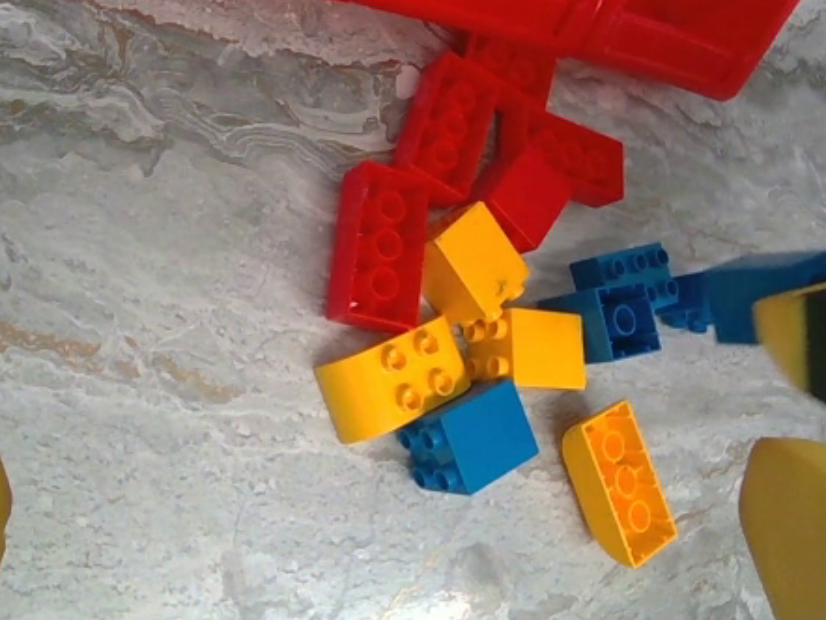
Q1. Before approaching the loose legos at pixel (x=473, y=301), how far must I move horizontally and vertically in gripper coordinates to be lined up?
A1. 4.2 centimetres to the right, 9.0 centimetres down.

